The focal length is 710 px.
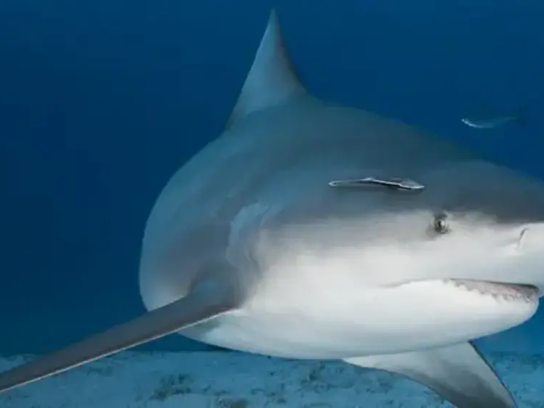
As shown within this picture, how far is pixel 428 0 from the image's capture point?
23.5 metres

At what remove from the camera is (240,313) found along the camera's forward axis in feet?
7.02

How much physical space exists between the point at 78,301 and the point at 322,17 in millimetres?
12377

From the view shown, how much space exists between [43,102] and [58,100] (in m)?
0.48

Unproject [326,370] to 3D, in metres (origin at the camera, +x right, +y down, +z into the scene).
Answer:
(0.44, 1.34, 5.75)

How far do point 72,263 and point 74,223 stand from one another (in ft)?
3.70

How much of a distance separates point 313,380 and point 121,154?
1234 centimetres

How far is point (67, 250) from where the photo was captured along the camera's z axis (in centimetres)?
1441

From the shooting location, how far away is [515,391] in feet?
17.4

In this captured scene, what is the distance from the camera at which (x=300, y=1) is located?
70.0ft

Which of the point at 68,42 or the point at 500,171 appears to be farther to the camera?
the point at 68,42

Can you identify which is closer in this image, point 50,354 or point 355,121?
point 50,354

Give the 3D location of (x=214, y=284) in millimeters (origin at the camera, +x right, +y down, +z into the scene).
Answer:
(-174, 242, 2150)

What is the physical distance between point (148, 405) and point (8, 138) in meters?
11.1

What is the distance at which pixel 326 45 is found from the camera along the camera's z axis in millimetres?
21876

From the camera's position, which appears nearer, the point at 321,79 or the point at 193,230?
the point at 193,230

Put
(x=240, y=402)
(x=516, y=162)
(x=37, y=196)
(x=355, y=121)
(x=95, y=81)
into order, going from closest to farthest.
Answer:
(x=355, y=121) < (x=240, y=402) < (x=37, y=196) < (x=95, y=81) < (x=516, y=162)

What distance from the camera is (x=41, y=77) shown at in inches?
625

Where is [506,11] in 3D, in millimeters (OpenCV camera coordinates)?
(7596, -6218, 23066)

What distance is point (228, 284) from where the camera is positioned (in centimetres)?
211

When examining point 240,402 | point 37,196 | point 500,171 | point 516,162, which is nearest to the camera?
point 500,171

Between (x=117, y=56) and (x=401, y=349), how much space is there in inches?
665

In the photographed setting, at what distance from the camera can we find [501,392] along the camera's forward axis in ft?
8.77
